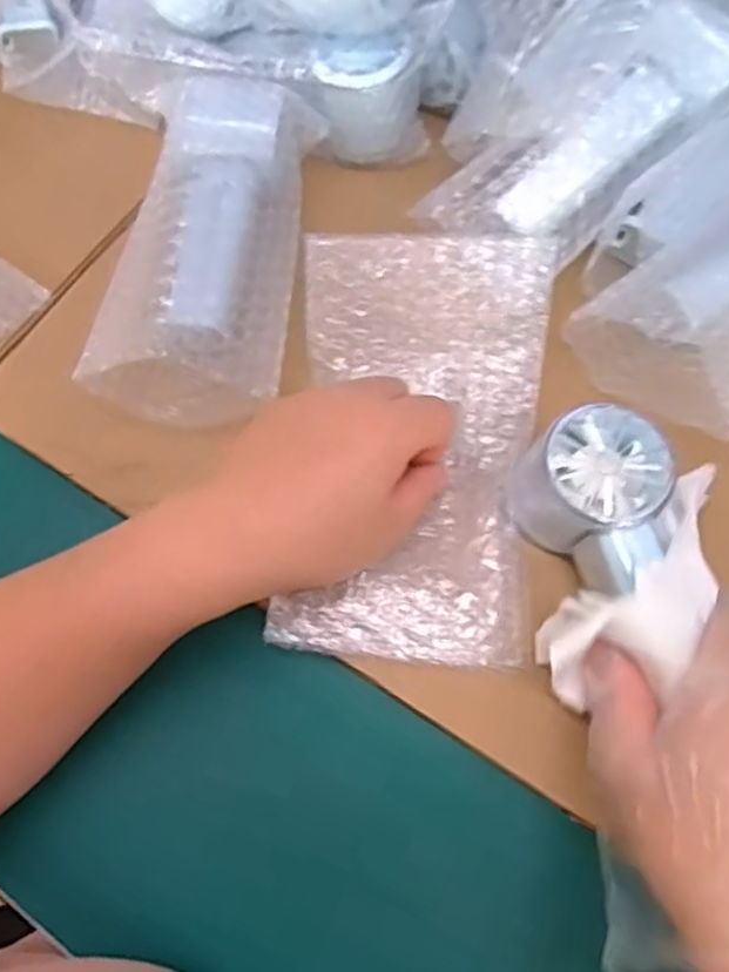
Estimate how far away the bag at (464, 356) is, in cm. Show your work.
Edge pixels: (431, 235), (393, 660)
True span ≈ 20.3 cm
Span in pixels = √((431 - 393)² + (660 - 235)²) = 427 px
Focal length ≈ 750 px
Depth = focal length · true span / span in pixels = 750 · 20.3 / 427 = 35.7 cm
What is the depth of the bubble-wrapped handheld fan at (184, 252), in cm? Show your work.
Edge pixels: (282, 85), (160, 423)
True span ≈ 19.4 cm
Span in pixels = √((282 - 160)² + (423 - 85)²) = 359 px
Depth = focal length · true span / span in pixels = 750 · 19.4 / 359 = 40.5 cm
